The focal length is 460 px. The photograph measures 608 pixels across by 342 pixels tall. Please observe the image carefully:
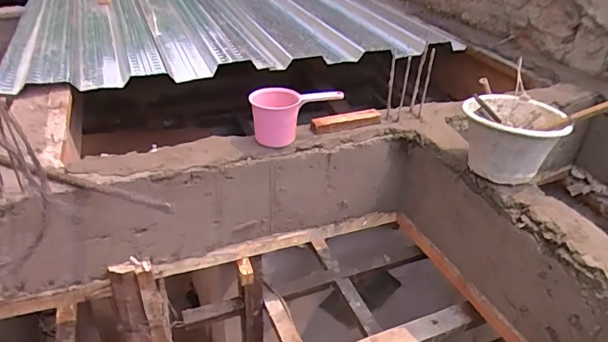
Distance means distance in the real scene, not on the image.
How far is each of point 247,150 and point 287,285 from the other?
648 mm

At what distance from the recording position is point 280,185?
4.419ft

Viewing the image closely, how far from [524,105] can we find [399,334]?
2.312ft

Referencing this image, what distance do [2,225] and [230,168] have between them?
559 mm

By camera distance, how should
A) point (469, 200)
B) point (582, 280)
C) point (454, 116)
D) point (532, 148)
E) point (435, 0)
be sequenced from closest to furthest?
point (582, 280) < point (532, 148) < point (469, 200) < point (454, 116) < point (435, 0)

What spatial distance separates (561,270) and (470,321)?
1.322 ft

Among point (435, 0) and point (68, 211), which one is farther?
point (435, 0)

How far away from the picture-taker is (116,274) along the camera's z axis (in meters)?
1.243

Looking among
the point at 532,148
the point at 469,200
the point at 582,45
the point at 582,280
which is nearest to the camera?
the point at 582,280

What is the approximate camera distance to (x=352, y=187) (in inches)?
56.27

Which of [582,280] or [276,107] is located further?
[276,107]

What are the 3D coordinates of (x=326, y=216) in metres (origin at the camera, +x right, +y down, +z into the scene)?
(0.072, 0.142, 1.453)

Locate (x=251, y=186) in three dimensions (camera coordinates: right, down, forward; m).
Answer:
(-0.150, 0.044, 1.318)

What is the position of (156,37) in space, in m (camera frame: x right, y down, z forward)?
(-0.683, -0.618, 2.135)

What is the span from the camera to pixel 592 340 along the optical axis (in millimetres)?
959

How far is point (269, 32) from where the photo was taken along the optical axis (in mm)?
2220

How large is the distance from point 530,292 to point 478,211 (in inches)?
9.36

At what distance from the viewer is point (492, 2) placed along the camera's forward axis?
2.075 metres

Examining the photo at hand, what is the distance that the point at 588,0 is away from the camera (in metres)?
1.671

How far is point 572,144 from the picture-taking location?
1.706m

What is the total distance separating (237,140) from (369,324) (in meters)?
0.785

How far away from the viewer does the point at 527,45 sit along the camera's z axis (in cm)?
200.5

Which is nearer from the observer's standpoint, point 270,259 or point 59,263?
point 59,263
